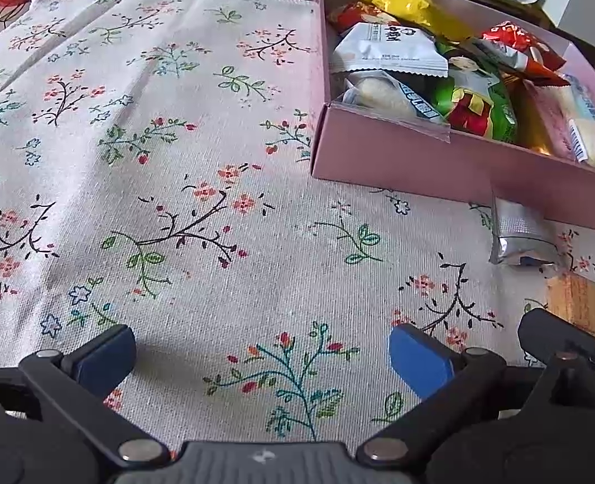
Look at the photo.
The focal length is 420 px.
At which pixel can you see the tablecloth, and how far away, in inches?
=> (x=99, y=165), 8 in
Looking at this photo, what's the depth of the silver packet seen at (x=520, y=232)? Give it in inches. Roughly is fine.
=> Approx. 7 in.
Can you estimate how far the pink box seen at (x=461, y=165) is from the spot at pixel (x=243, y=100)? Give it in inches. Roughly is fine.
=> Approx. 5 in.
